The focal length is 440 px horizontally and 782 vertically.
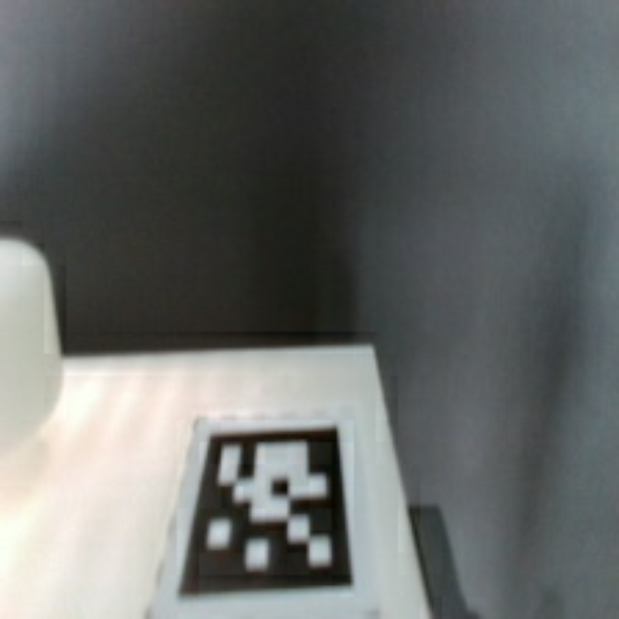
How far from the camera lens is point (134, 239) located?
92 millimetres

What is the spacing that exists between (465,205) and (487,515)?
0.04 metres

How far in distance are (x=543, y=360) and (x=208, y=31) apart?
8.1cm

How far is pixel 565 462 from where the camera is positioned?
102 millimetres

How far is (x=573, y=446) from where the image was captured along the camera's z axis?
0.10 metres

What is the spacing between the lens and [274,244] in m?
0.09

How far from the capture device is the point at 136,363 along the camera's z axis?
0.10 meters

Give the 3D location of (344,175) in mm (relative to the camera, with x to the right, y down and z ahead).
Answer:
(6, -15, 89)

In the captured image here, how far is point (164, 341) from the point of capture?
9.7 centimetres

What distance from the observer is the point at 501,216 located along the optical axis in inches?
3.55

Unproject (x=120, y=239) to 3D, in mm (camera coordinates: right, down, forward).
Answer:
(-41, -8, 93)

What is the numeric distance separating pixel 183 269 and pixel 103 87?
0.99 inches

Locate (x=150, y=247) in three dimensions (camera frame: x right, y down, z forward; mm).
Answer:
(-35, -7, 93)

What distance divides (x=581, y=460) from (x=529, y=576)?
0.069 ft

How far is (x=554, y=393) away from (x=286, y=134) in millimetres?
68

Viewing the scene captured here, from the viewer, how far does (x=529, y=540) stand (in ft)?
0.35

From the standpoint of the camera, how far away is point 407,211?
90 millimetres

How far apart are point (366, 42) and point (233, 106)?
2.7 centimetres
